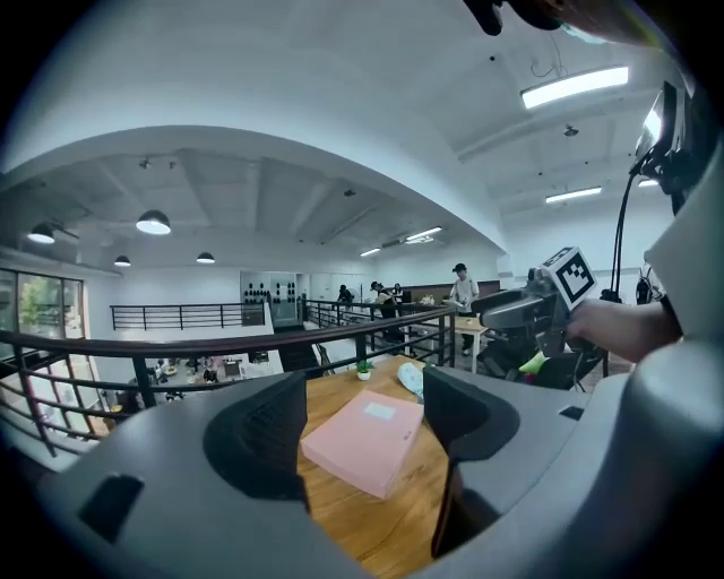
How far back from the lens is point [229, 181]? Use meters. Answer: The camera is 2.62 m from point [229, 181].
Q: distance between point [205, 329] and point [500, 221]? Use meters. Answer: Around 9.52 m.
Which would the camera see as farther away: point [500, 221] or point [205, 329]? Answer: Point [205, 329] is farther.
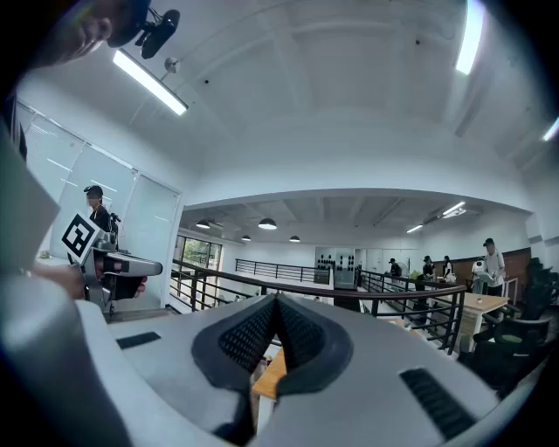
How far back from the lens is point [189, 146]? Use meters. Answer: The camera is 2.34 m from point [189, 146].
Q: distance between point [189, 146] and point [186, 132]? Use meters. Answer: Around 0.35 m.
Which would the camera see as farther away: point [234, 132] or point [365, 200]? Answer: Point [365, 200] is farther.
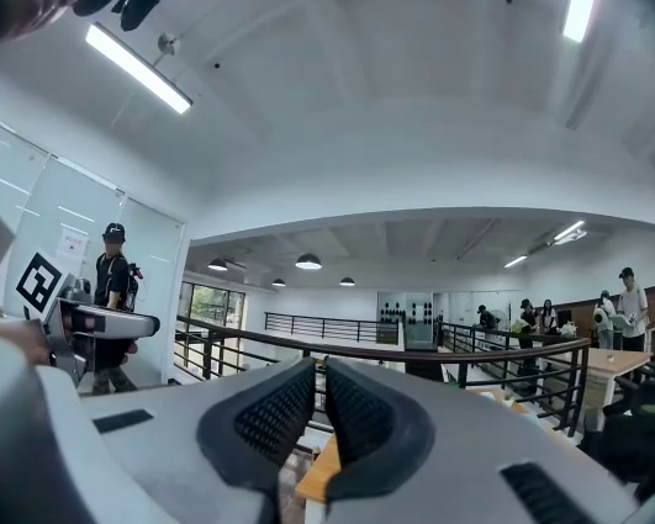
How far back from the lens is point [214, 192]? Use meters. Answer: The camera is 2.63 m from point [214, 192].
Q: distance between point [195, 284] and point [353, 160]? Use meters. Answer: Around 6.27 m.
Which would the camera see as farther away: point [353, 160] or point [355, 355]? Answer: Point [353, 160] is farther.
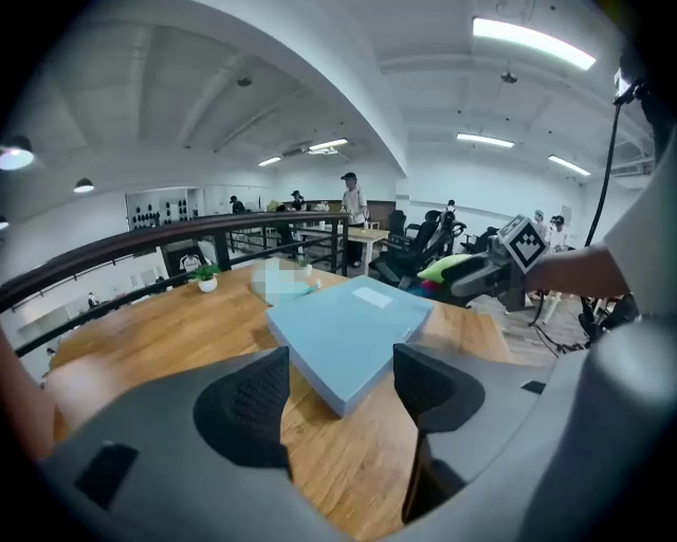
How far back from the lens is point [363, 239]? Use meters. Answer: The camera is 1.78 m from point [363, 239].
Q: distance between point [351, 308] and point [439, 197]? Use meters. Answer: Around 5.01 m.
Which would the camera see as farther away: point [351, 308] or point [193, 292]? Answer: Point [193, 292] is farther.
